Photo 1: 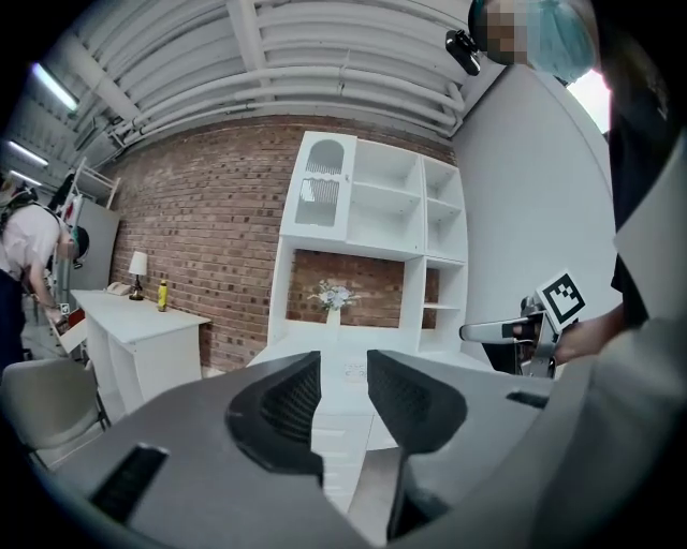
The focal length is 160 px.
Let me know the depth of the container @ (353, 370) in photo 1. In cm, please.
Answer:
Roughly 46.9 cm.
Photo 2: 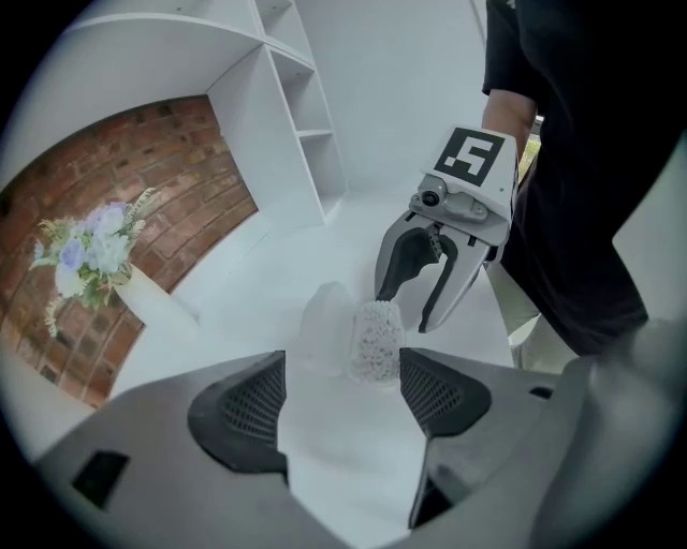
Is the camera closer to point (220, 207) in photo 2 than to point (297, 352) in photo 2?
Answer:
no
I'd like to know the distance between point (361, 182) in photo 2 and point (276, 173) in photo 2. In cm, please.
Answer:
35.9 cm or so.
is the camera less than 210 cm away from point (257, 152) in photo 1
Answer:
yes
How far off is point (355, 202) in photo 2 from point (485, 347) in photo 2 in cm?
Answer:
54.4 cm or so.
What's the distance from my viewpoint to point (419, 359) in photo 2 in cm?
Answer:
It's roughly 6.8 cm from the lens.
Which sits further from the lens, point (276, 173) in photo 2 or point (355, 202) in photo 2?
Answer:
Point (355, 202) in photo 2 is more distant.
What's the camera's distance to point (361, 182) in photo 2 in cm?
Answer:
61.8 cm from the camera.
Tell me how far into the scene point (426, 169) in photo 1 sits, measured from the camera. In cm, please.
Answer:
Estimated at 91.2 cm.
